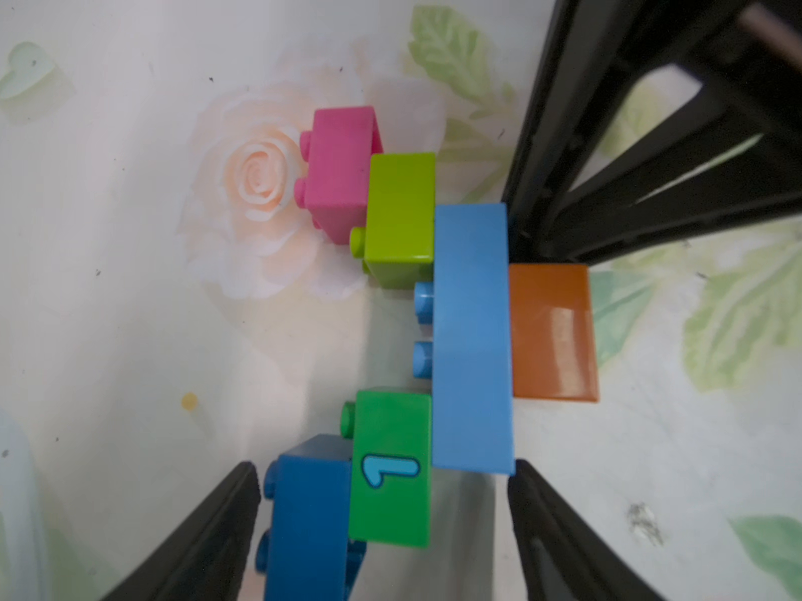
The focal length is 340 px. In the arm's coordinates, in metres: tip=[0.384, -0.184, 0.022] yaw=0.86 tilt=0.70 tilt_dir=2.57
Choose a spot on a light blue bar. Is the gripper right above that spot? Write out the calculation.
Light blue bar: at (471, 338)
Where the gripper would land: (387, 481)
Error right in the picture ≈ 0.024 m
Error up in the picture ≈ 0.036 m
Picture right, in the arm's axes = (cos(yaw), sin(yaw)) = (cos(0.86), sin(0.86)) = (0.652, 0.758)
Picture up, in the arm's axes = (-sin(yaw), cos(yaw)) = (-0.758, 0.652)
Move = error right * picture right + error up * picture up = 0.024 * (0.652, 0.758) + 0.036 * (-0.758, 0.652) = (-0.012, 0.042) m
New position = tip + move = (0.384, -0.184) + (-0.012, 0.042) = (0.372, -0.142) m
Distance to move = sqrt((-0.012)^2 + 0.042^2) = 0.044 m
Lined up (within 0.02 m)? 0.044 >= 0.02, so no
